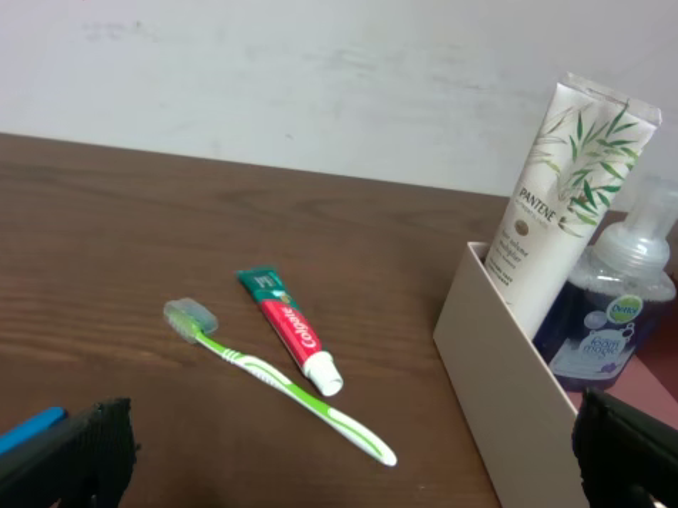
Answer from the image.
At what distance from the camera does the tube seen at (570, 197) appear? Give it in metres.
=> around 0.247 m
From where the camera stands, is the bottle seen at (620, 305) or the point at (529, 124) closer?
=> the bottle seen at (620, 305)
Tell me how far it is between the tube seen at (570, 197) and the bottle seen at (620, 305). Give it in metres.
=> around 0.102 m
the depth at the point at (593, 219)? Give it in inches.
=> around 9.6 in
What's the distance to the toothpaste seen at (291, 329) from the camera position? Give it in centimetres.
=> around 32.8 cm
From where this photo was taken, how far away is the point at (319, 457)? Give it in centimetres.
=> around 26.9 cm
